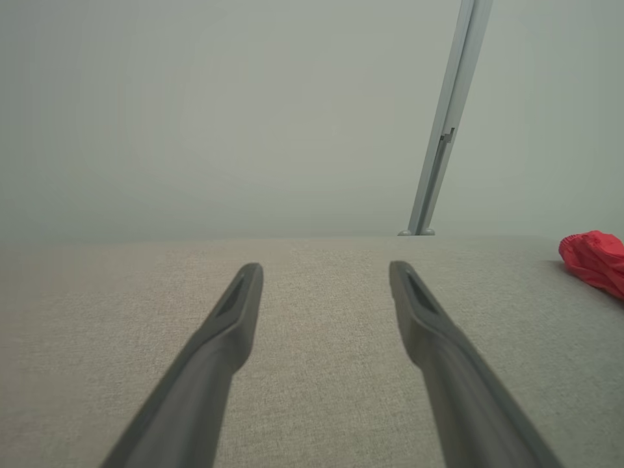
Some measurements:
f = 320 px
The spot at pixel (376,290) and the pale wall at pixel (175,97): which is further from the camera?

The pale wall at pixel (175,97)

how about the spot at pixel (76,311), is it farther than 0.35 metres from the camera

No

